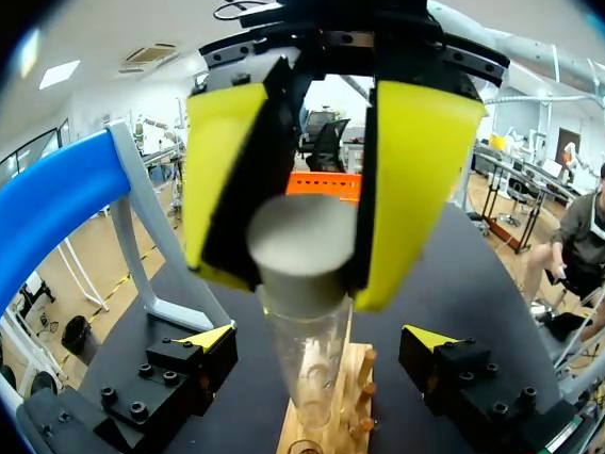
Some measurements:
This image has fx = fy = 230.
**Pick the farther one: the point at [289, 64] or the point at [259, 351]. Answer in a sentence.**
The point at [259, 351] is deeper.

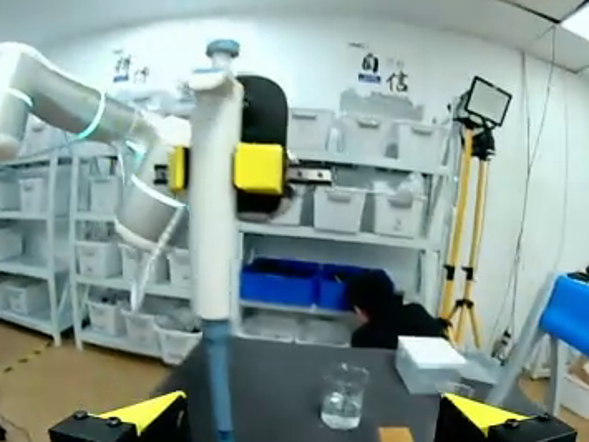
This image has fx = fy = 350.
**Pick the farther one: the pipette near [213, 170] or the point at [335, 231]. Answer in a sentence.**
The point at [335, 231] is deeper.

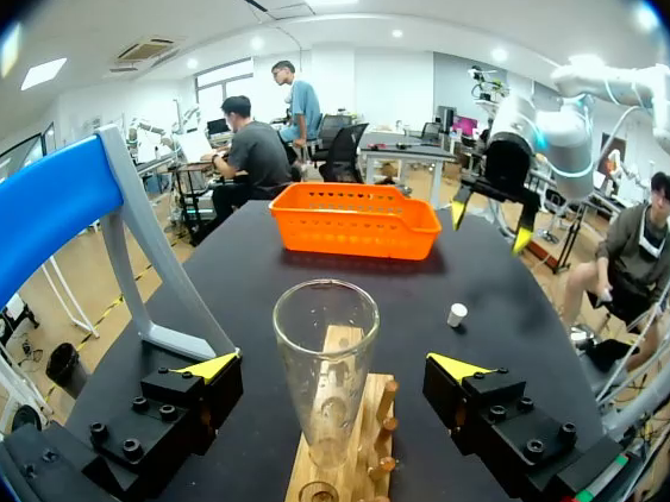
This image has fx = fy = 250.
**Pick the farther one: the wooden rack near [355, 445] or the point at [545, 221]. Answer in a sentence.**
The point at [545, 221] is deeper.

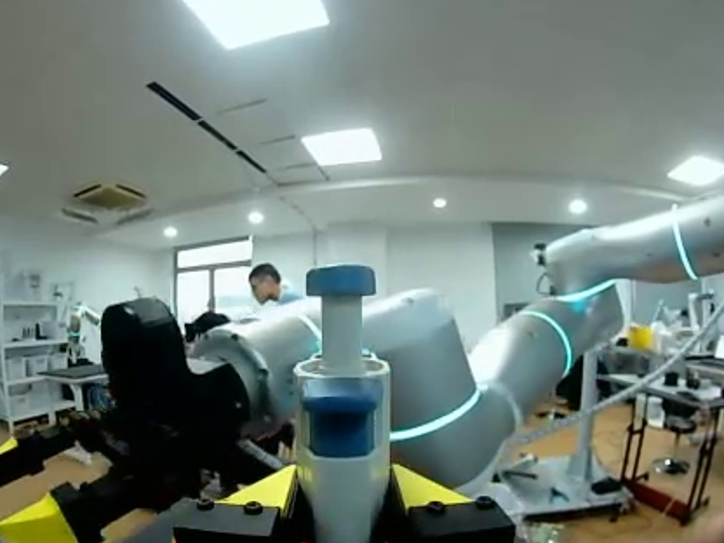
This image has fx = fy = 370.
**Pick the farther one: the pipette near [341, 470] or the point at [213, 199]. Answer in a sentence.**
The point at [213, 199] is deeper.

